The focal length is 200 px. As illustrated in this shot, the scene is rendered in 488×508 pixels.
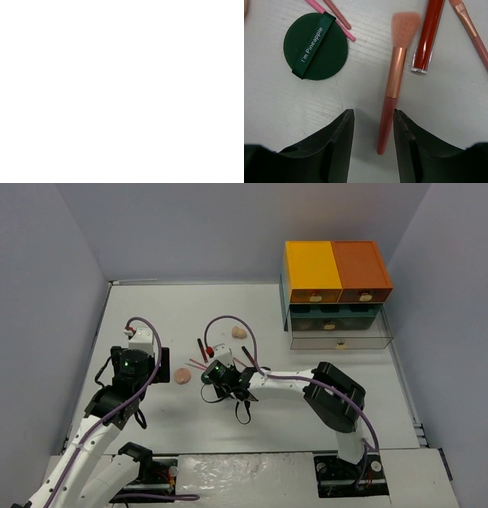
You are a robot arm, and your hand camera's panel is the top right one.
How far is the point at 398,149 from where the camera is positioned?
0.393 feet

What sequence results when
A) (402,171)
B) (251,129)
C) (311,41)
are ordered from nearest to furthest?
(402,171)
(311,41)
(251,129)

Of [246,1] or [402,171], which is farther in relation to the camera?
[246,1]

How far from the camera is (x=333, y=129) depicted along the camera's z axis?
103mm

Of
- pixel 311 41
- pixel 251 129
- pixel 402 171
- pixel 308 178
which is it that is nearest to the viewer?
pixel 308 178

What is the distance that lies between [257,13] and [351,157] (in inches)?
5.56

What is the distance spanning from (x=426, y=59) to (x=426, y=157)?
0.345ft

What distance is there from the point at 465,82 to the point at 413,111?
48 mm

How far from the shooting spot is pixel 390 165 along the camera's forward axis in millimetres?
167

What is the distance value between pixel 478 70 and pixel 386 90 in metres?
0.078

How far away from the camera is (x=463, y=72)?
156 millimetres

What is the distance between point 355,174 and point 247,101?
0.363 feet

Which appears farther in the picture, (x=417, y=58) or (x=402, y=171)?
(x=417, y=58)

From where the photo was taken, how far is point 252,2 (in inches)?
6.11

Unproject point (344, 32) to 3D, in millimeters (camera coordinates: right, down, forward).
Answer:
(-17, -46, 153)

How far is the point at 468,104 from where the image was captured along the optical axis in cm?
15.9

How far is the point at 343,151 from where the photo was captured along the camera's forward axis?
0.108m

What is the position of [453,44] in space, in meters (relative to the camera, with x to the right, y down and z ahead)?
(0.071, -0.038, 0.154)

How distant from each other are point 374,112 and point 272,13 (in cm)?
11.5

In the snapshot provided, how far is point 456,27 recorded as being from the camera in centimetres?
15.2

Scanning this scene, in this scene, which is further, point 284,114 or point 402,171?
point 284,114

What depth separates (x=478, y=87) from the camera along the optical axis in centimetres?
15.7

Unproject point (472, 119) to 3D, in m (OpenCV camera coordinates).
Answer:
(0.090, 0.024, 0.160)
